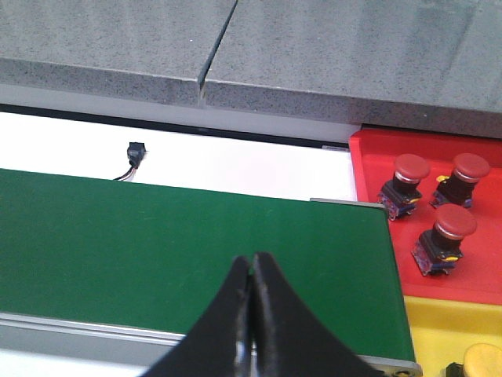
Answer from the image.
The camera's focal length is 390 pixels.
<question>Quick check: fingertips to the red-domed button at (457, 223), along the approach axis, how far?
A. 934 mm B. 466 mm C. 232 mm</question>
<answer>C</answer>
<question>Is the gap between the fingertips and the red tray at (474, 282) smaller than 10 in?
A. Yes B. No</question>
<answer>B</answer>
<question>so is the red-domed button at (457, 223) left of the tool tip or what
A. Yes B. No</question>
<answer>B</answer>
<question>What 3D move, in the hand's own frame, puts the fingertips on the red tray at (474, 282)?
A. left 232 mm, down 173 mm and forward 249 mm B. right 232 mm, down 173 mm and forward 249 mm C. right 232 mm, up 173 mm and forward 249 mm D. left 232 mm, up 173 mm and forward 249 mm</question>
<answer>B</answer>
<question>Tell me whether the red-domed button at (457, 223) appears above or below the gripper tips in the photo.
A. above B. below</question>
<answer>A</answer>
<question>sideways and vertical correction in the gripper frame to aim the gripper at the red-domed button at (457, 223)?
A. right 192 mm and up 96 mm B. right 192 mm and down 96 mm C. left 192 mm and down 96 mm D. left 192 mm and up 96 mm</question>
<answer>B</answer>
